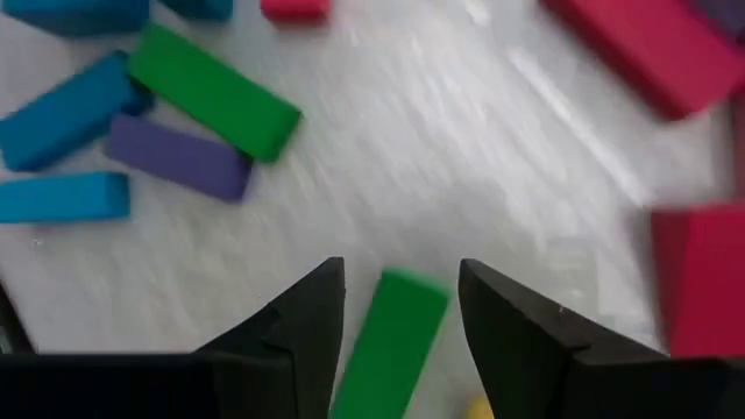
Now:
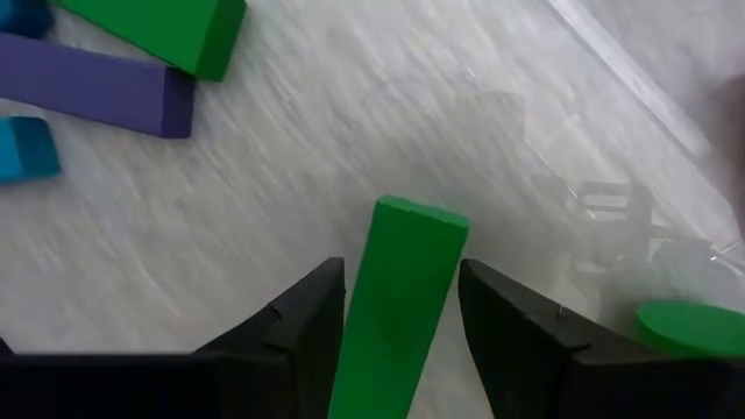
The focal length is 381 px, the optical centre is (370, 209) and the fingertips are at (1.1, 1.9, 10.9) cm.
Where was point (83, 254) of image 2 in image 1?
[130, 283]
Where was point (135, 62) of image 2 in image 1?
[213, 143]
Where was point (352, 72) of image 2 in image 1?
[371, 169]
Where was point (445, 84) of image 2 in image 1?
[439, 186]
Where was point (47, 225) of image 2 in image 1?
[106, 256]
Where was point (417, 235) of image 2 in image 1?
[411, 298]
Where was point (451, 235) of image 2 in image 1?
[437, 301]
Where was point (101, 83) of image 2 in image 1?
[184, 155]
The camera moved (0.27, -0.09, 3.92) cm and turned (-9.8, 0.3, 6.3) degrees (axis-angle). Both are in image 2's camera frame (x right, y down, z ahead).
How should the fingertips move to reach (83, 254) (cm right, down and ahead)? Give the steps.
In image 1: (130, 283)
Lens distortion: small
Corrected for the turn = (130, 283) rotated by (9.8, -0.3, -6.3) degrees = (139, 242)
Shift in x = 139 - 83 = 56 px
Pixels from centre = 139 - 370 = -231 px
Depth = (focal length * move right - pixels from centre * move ahead) / shift = (381 * 0.27 - (-231) * 3.92) / 56 = (102.87 - (-905.52)) / 56 = 1008.39 / 56 = 18.0 cm
Right of the camera ~ -13.8 cm
Down from the camera ~ 2.1 cm
From the fingertips = (right, down, depth) - fingertips = (-13.8, 2.1, 18.0) - (1.1, 1.9, 10.9) = (-14.9, 0.2, 7.1) cm
Between the fingers? no
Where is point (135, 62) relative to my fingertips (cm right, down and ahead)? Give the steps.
In image 1: (213, 143)
Lens distortion: small
Corrected for the turn = (213, 143) rotated by (9.8, -0.3, -6.3) degrees = (194, 92)
Shift in x = 194 - 135 = 59 px
Pixels from centre = 194 - 370 = -176 px
Depth = (focal length * move right - pixels from centre * move ahead) / shift = (381 * 0.27 - (-176) * 3.92) / 59 = (102.87 - (-689.92)) / 59 = 792.79 / 59 = 13.4 cm
Right of the camera ~ -8.4 cm
Down from the camera ~ -5.3 cm
From the fingertips = (right, down, depth) - fingertips = (-8.4, -5.3, 13.4) - (1.1, 1.9, 10.9) = (-9.5, -7.2, 2.5) cm
Between the fingers? no
